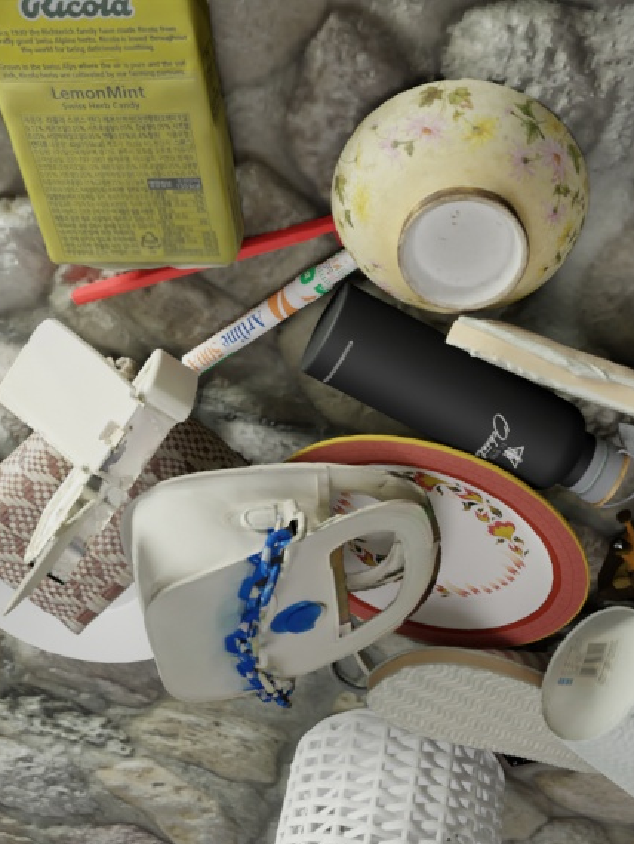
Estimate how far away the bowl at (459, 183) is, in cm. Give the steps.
Endpoints: (330, 196), (587, 196)
Real span: about 14.3 cm
Span in the image = 587 - 330 = 257 px
Focal length: about 1360 px
Distance = focal length * real span / span in the image = 1360 * 14.3 / 257 = 75.7 cm
